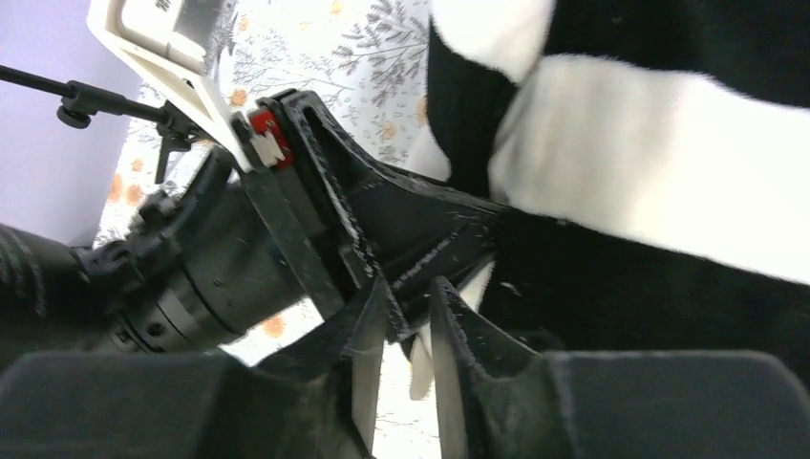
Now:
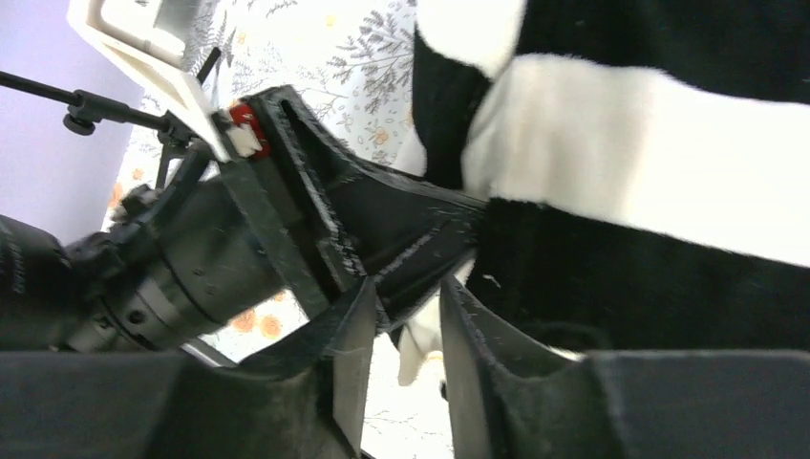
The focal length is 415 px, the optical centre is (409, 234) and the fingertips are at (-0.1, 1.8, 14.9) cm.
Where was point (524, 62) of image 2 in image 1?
[553, 64]
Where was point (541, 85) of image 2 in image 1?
[569, 90]
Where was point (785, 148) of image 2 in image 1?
out of view
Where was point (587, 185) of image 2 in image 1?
[614, 202]
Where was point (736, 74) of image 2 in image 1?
[791, 80]
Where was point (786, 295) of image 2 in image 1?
out of view
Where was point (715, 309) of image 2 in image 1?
[757, 340]
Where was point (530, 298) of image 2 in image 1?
[550, 315]
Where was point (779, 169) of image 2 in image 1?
out of view
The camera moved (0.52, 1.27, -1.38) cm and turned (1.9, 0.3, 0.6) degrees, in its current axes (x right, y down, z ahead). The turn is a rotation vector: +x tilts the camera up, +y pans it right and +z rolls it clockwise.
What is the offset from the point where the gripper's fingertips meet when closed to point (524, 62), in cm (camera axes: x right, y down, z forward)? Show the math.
In image 1: (553, 64)
Lens distortion: small
With the camera's turn undone = (553, 64) rotated by (-1.9, -0.3, -0.6) degrees = (547, 79)
Disparity in x = 547 - 524 = 23 px
Pixels from centre = 547 - 409 = 138 px
Depth = (focal length × move right - pixels from centre × move ahead) / disparity = (415 × 0.52 - 138 × (-1.38)) / 23 = (215.8 - (-190.44)) / 23 = 406.24 / 23 = 17.7 cm
Right of the camera = (x - centre x) × depth / focal length = (524 - 409) × 17.7 / 415 = 4.9 cm
Down from the camera = (y - centre y) × depth / focal length = (62 - 234) × 17.7 / 415 = -7.3 cm
From the fingertips = (right, down, depth) - fingertips = (4.9, -7.3, 17.7) - (-0.1, 1.8, 14.9) = (5.0, -9.1, 2.8) cm
Between the fingers? no
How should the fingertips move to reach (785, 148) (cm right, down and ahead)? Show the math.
In image 1: out of view, so can't triangulate
Estimated depth ≈ 15.6 cm
Right of the camera ≈ 14.4 cm
Down from the camera ≈ -3.3 cm
From the fingertips = (right, down, depth) - fingertips = (14.4, -3.3, 15.6) - (-0.1, 1.8, 14.9) = (14.5, -5.1, 0.7) cm
Between the fingers? no
